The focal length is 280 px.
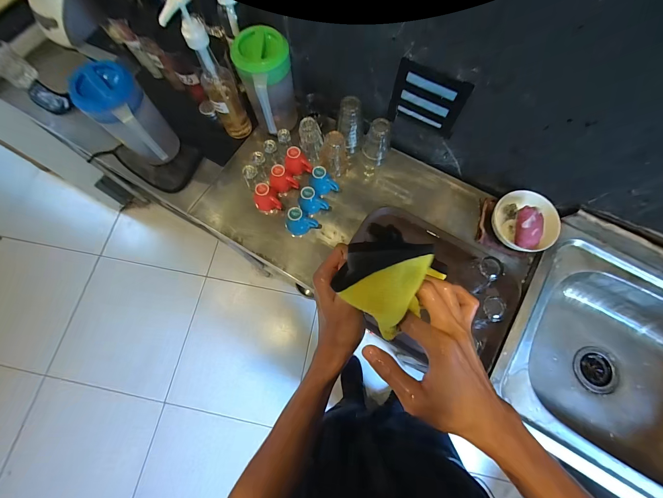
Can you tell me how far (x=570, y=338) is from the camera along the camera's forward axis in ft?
2.465

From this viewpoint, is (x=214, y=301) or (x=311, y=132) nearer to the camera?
(x=311, y=132)

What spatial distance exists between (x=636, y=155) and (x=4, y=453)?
237.6 cm

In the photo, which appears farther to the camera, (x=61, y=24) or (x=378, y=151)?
(x=61, y=24)

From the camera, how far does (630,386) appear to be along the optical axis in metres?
0.715

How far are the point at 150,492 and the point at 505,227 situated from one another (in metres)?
1.688

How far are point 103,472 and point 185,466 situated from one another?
13.77 inches

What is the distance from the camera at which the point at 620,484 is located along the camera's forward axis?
0.552 meters

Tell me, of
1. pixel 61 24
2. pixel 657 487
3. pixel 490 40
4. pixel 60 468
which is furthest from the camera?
pixel 60 468

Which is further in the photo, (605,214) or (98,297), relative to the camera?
(98,297)

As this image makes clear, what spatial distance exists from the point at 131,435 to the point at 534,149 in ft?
5.943

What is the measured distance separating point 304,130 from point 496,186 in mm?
517

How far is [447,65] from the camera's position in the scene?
1.743 ft

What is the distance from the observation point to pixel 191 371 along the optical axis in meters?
1.360

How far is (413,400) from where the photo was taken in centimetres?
23.4

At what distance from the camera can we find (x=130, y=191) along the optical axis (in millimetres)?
1521

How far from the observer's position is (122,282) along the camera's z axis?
1427mm

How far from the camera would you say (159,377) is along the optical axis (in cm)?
127.2

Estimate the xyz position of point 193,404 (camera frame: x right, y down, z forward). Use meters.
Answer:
(-0.645, 0.727, 1.311)

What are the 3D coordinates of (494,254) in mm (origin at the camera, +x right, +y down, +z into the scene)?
(407, 15, 701)

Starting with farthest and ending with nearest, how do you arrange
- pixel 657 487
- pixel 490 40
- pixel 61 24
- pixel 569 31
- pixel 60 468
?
pixel 60 468, pixel 61 24, pixel 657 487, pixel 490 40, pixel 569 31

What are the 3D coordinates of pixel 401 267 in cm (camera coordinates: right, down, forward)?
(5.9, 1.5, 23.8)

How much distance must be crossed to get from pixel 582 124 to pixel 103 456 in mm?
2004
